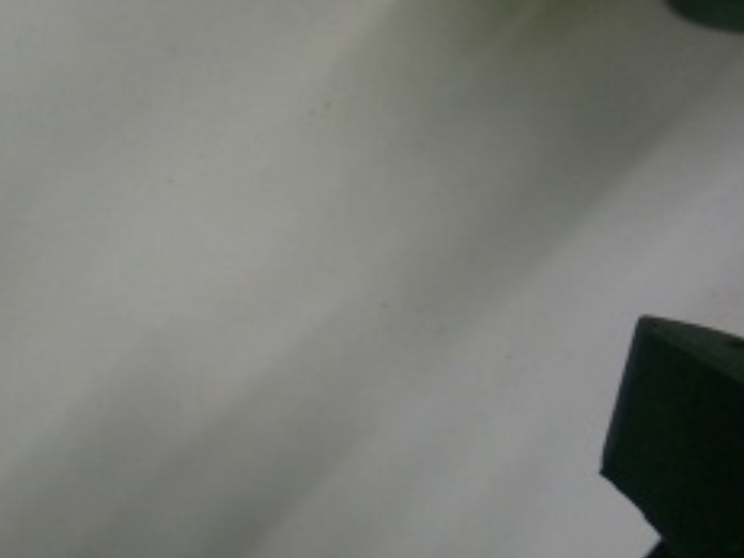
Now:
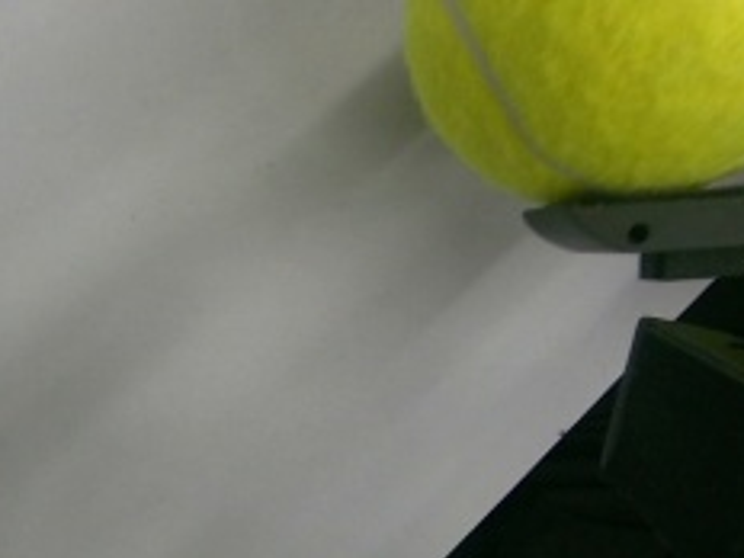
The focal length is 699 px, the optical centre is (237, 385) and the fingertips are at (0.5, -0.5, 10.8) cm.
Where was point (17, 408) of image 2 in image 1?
[56, 416]
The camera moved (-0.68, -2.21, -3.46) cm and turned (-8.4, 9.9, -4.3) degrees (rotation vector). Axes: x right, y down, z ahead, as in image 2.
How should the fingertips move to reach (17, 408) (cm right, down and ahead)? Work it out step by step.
In image 1: (56, 416)
Lens distortion: small
With the camera's turn undone = (56, 416) rotated by (8.4, -9.9, 4.3) degrees = (-80, 292)
Shift in y = 292 - 408 = -116 px
Pixels from centre = 292 - 385 = -93 px
Depth = (focal length * move down - pixels from centre * move ahead) / shift = (699 * (-2.21) - (-93) * (-3.46)) / (-116) = (-1544.79 - 321.78) / (-116) = -1866.57 / (-116) = 16.1 cm
Right of the camera = (x - centre x) * depth / focal length = (17 - 237) * 16.1 / 699 = -5.1 cm
Down from the camera = (y - centre y) * depth / focal length = (408 - 385) * 16.1 / 699 = 0.5 cm
Offset = (right, down, depth) - fingertips = (-5.1, 0.5, 16.1) - (0.5, -0.5, 10.8) = (-5.6, 1.0, 5.3) cm
Between the fingers? no
